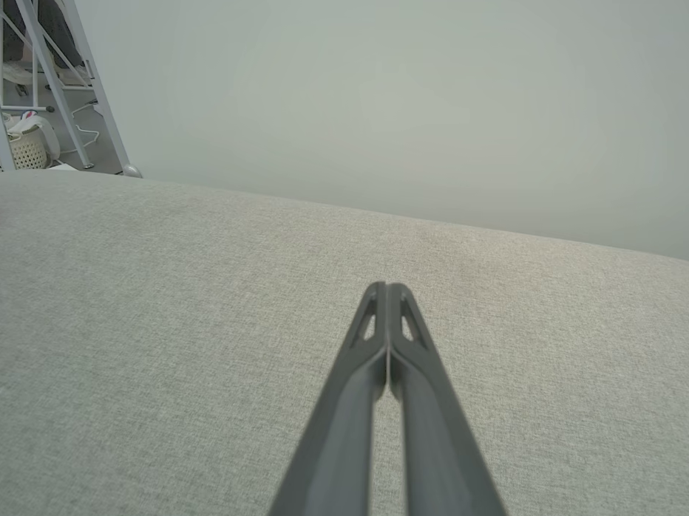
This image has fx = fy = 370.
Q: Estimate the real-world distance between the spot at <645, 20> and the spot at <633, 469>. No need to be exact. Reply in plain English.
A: The spot at <645, 20> and the spot at <633, 469> sit about 0.48 m from each other.
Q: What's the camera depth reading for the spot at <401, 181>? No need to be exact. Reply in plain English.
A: The scene depth at the spot at <401, 181> is 0.61 m.
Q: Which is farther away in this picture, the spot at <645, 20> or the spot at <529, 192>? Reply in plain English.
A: Between the spot at <645, 20> and the spot at <529, 192>, the more distant from the lens is the spot at <529, 192>.
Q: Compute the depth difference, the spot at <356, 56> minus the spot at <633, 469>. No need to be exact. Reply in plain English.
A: The spot at <356, 56> is more remote from the camera than the spot at <633, 469> by 0.32 m.
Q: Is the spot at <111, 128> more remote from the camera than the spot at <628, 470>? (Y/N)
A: Y
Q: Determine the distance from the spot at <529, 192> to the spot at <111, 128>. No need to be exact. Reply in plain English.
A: Straight-line distance, the spot at <529, 192> to the spot at <111, 128>: 0.80 m.
